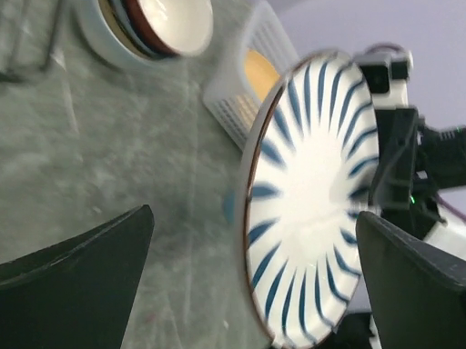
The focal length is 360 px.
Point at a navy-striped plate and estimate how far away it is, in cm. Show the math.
Position in the image: (310, 151)
Opposite edges: (282, 348), (326, 51)
Size in the image = √((326 - 282)² + (348 - 51)²) = 300 px
Real size ≈ 18.9 cm
Distance from the camera = focal length · real size / size in the image = 360 · 18.9 / 300 = 22.7 cm
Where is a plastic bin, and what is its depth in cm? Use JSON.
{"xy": [229, 98], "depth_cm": 53.4}
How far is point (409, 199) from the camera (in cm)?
34.2
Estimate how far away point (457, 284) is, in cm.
7.3
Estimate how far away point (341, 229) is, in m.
0.286
